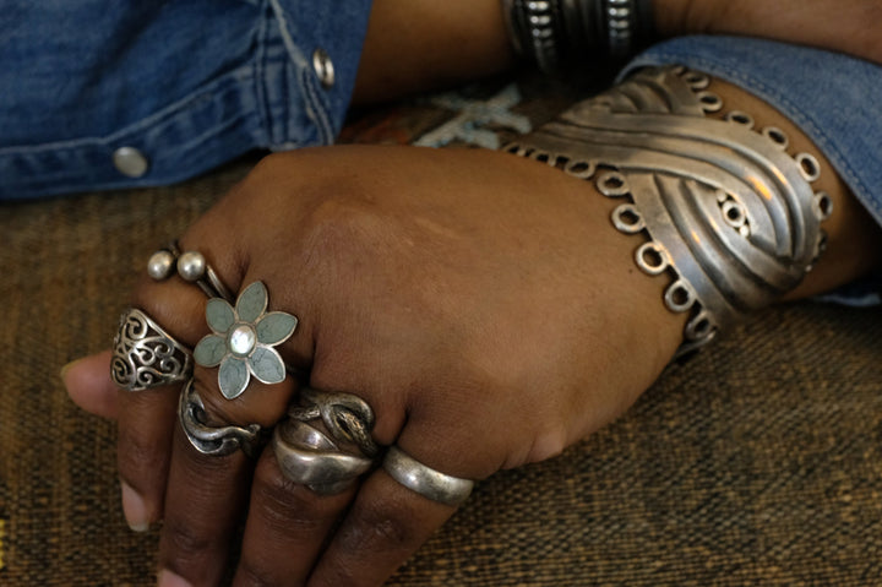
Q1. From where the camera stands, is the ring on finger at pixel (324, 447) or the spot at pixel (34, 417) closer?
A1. The ring on finger at pixel (324, 447)

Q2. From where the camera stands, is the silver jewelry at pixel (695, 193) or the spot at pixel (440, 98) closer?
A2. The silver jewelry at pixel (695, 193)

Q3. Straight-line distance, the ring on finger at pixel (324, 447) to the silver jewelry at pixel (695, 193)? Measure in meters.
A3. 0.105 m

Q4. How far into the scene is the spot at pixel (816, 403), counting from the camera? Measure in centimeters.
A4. 33.1 cm

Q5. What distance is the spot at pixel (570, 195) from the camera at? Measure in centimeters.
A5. 30.8 cm

